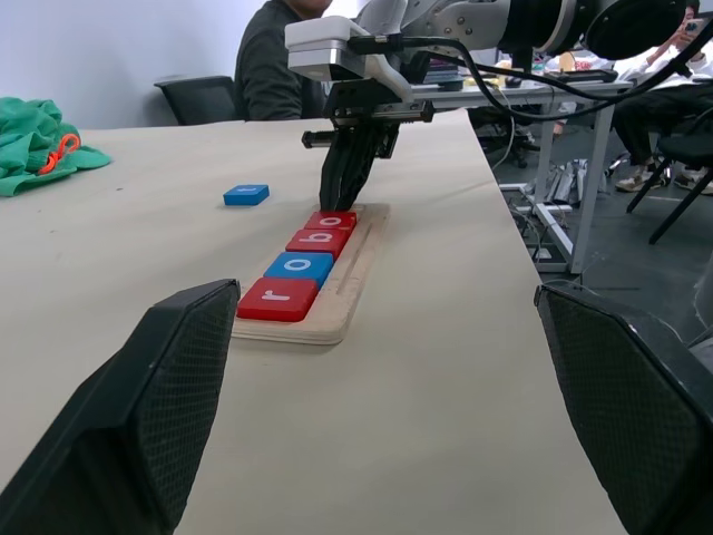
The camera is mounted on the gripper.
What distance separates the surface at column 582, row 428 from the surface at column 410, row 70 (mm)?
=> 308 millimetres
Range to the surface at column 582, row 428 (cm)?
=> 8.2 centimetres
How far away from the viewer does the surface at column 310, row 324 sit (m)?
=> 0.186 metres
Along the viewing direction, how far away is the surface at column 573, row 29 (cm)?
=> 32.3 centimetres
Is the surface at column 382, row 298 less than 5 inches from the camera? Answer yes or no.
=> no
